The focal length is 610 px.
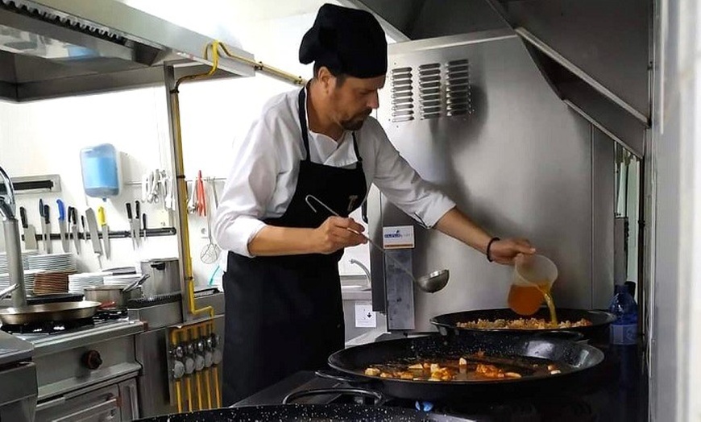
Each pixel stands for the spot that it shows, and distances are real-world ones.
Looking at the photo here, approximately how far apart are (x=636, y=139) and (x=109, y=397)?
1.84 metres

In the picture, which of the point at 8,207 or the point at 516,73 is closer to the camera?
the point at 516,73

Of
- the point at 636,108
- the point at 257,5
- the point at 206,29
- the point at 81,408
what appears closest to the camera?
the point at 636,108

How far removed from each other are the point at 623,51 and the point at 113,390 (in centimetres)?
188

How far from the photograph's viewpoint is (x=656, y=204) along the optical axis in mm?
367

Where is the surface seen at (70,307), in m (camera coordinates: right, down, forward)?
(-0.96, 0.33, 2.11)

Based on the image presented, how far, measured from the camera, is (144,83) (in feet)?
8.73

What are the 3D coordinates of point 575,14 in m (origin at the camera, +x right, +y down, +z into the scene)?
(0.43, -0.37, 1.16)

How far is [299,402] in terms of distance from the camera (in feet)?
2.95

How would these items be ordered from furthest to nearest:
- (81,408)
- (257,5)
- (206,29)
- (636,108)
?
1. (257,5)
2. (206,29)
3. (81,408)
4. (636,108)

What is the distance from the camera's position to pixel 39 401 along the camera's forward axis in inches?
71.5

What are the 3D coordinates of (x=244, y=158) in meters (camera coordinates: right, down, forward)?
(-0.26, -0.13, 1.51)

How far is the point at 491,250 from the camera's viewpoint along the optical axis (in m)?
1.60

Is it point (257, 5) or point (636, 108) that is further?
point (257, 5)

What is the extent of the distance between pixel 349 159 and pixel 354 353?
62 cm

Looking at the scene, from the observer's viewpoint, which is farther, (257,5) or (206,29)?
(257,5)

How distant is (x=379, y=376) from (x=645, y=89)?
0.65m

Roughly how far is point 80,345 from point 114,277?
0.69 meters

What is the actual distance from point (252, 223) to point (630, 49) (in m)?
0.86

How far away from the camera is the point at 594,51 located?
115cm

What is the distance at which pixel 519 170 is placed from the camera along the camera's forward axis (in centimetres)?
171

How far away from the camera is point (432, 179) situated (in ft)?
5.94

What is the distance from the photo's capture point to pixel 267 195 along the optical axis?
153 centimetres
